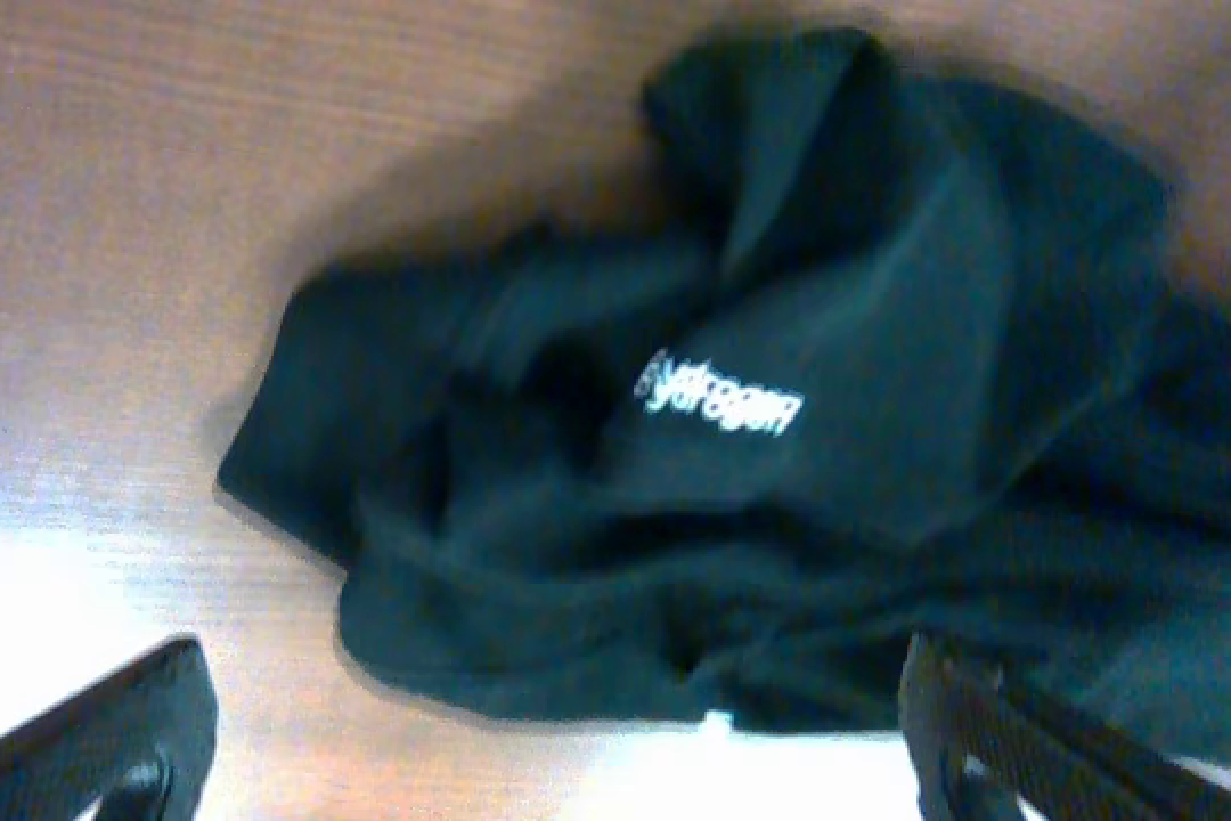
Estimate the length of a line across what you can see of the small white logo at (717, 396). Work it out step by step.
True size ~ 4.5 cm
Endpoints: (639, 376), (794, 417)
Apparent size = sqrt((794 - 639)**2 + (417 - 376)**2) = 160 px
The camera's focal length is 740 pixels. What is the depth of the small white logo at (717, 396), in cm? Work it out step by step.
Distance = focal length * true size / apparent size = 740 * 4.5 / 160 = 20.8 cm
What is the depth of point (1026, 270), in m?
0.217
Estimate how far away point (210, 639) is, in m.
0.259
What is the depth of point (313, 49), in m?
0.215
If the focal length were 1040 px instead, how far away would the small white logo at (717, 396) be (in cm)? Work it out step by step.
Distance = focal length * true size / apparent size = 1040 * 4.5 / 160 = 29.2 cm
